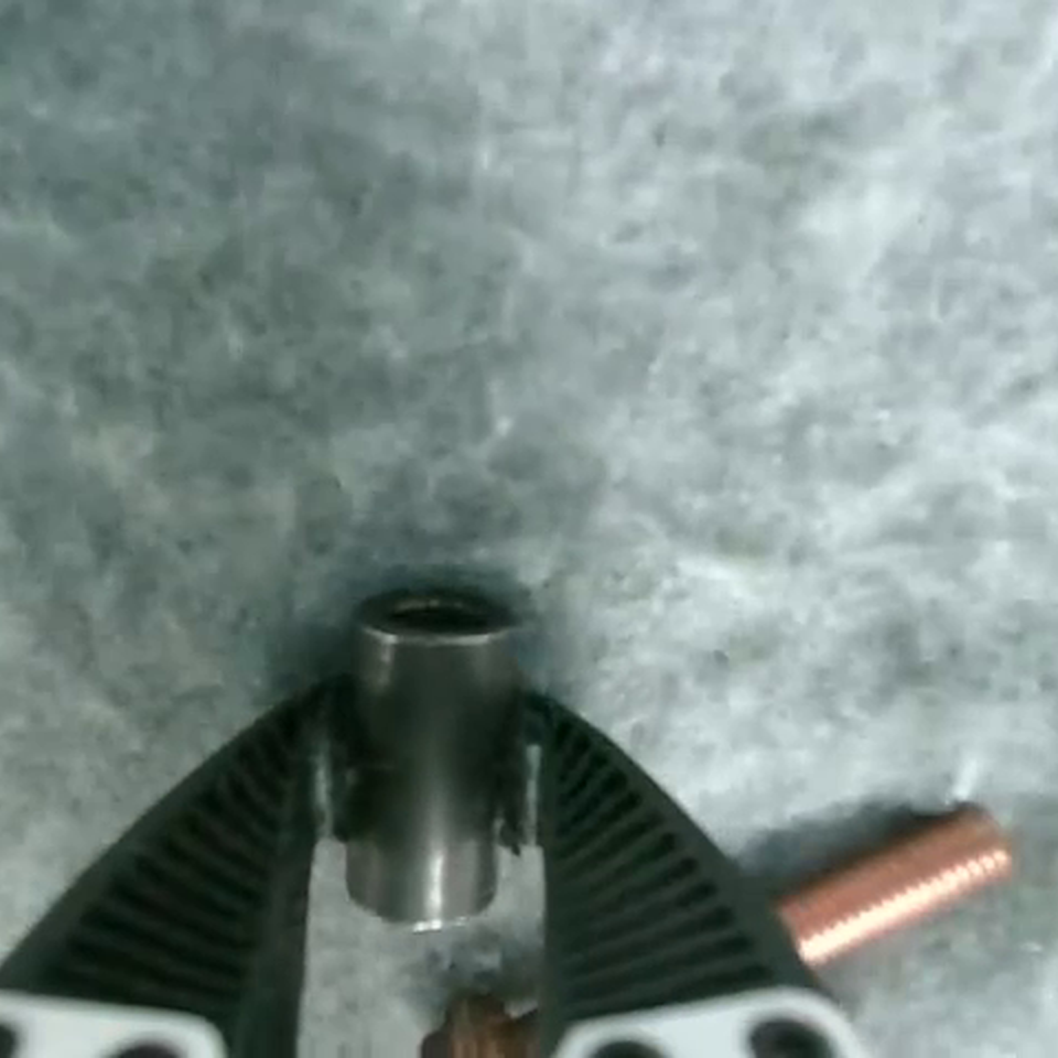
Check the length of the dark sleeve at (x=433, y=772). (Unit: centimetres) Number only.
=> 3.8
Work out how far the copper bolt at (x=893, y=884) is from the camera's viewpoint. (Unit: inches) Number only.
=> 4.7
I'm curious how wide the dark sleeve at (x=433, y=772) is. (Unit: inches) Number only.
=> 1.0
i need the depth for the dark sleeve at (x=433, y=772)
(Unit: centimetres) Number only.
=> 10.8
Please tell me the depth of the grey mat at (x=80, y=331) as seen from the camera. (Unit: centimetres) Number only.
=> 11.1
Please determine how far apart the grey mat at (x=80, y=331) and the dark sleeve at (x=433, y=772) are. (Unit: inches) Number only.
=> 2.5
